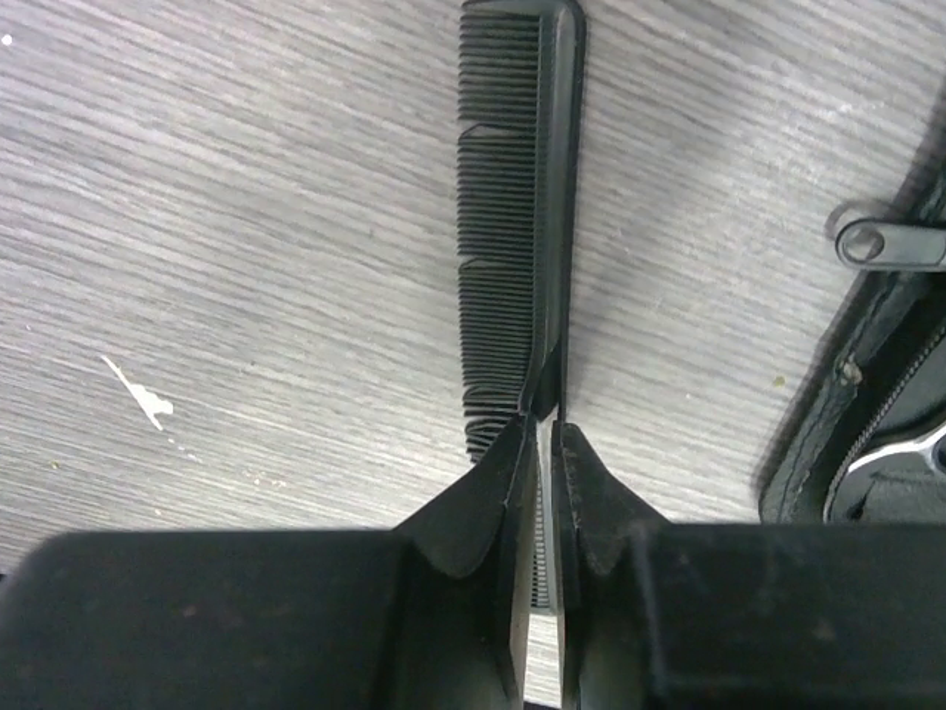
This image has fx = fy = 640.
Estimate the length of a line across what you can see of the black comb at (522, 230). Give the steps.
Physical span ≈ 2.3 cm
Edge pixels: (458, 229), (571, 232)
Span in the image = √((571 - 458)² + (232 - 229)²) = 113 px
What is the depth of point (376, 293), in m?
0.139
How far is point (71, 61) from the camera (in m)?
0.113
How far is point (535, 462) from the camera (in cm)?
14.5
